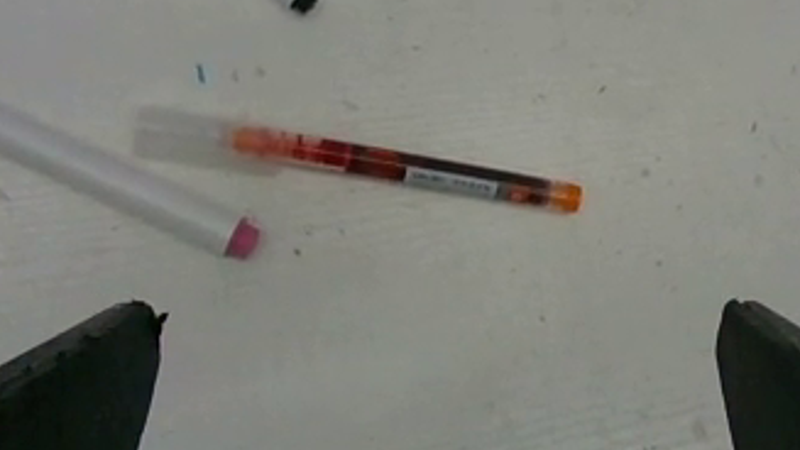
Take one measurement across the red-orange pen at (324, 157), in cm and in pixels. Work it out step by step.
Actual size ≈ 14.1 cm
Edges: (138, 129), (581, 197)
Size in the image = sqrt((581 - 138)^2 + (197 - 129)^2) = 448 px
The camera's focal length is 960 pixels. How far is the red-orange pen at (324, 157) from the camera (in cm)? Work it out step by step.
Depth = focal length * actual size / size in the image = 960 * 14.1 / 448 = 30.2 cm
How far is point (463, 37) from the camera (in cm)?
31.9
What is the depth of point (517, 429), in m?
0.306
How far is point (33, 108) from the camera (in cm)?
28.8
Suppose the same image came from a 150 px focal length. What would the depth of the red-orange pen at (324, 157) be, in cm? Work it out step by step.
Depth = focal length * actual size / size in the image = 150 * 14.1 / 448 = 4.7 cm
